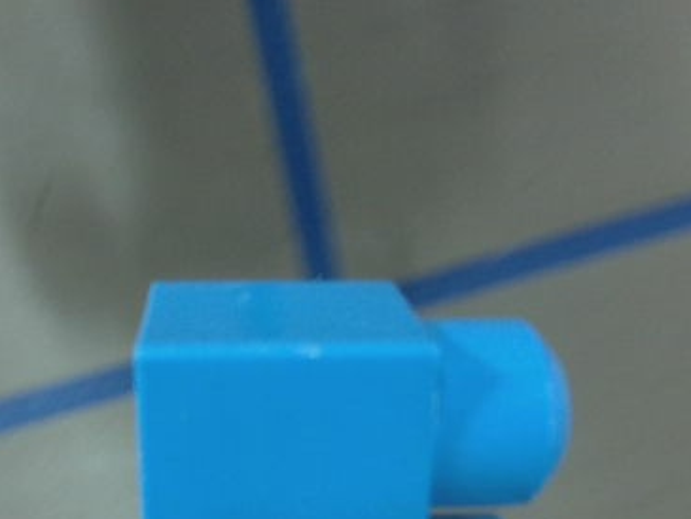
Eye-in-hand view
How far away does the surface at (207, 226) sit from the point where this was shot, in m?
About 0.237 m.
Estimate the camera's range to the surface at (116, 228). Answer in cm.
Close to 23.2 cm.
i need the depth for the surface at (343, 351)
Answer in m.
It's about 0.107 m away.
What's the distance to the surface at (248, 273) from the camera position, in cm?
The surface at (248, 273) sits about 24.3 cm away.
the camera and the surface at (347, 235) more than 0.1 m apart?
yes
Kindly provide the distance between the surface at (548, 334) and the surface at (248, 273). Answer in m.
Somewhere around 0.092 m.
